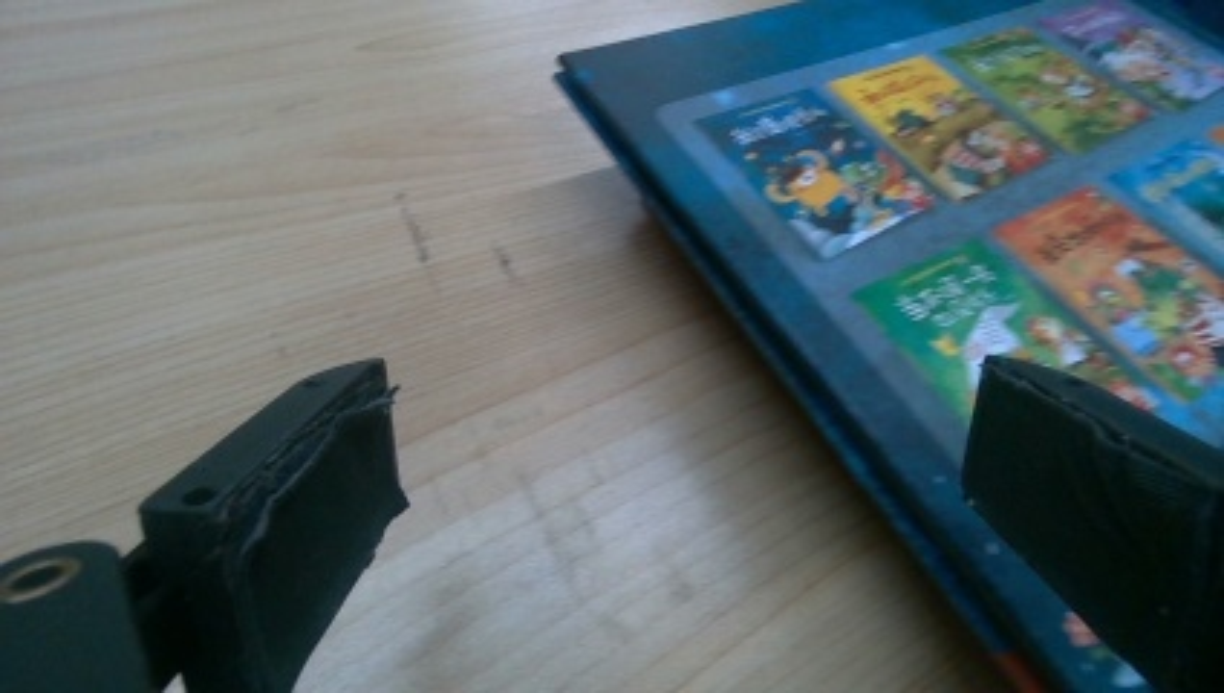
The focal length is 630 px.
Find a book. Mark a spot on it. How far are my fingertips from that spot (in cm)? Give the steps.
Where the fingertips would meet: at (666, 388), depth ≈ 11.4 cm
Book: at (1081, 111), depth ≈ 18.0 cm
Ahead = object depth - fingertip depth = 18.0 - 11.4 = 6.6 cm
Right of the fingertips ≈ 12.6 cm
Down from the fingertips ≈ -7.6 cm
Distance = √(ahead² + right² + down²) = √(6.6² + 12.6² + (-7.6)²) = 16.1 cm
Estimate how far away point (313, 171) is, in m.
0.197
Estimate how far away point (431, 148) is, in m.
0.208
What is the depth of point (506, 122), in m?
0.220
